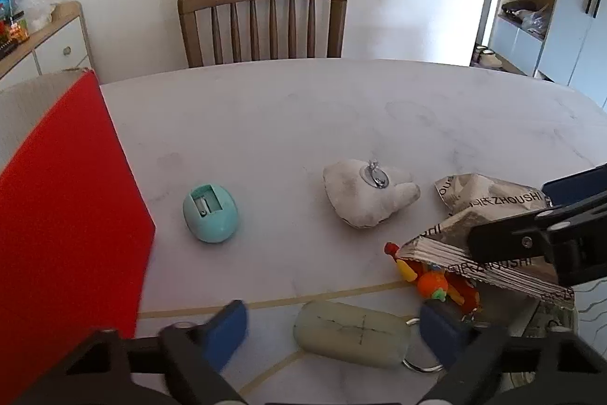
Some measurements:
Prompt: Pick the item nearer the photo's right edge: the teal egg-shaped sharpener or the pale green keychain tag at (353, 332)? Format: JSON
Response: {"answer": "the pale green keychain tag"}

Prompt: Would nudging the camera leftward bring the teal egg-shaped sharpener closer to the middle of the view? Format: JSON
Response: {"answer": "yes"}

